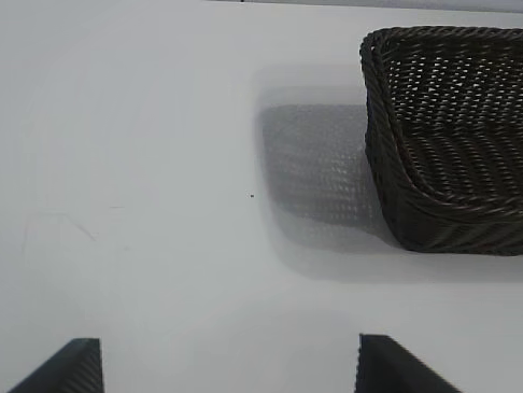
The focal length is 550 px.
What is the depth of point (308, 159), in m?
0.51
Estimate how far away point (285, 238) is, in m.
0.45
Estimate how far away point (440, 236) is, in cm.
41.1
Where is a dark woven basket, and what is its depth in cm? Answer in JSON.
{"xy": [470, 104], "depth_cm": 50.7}
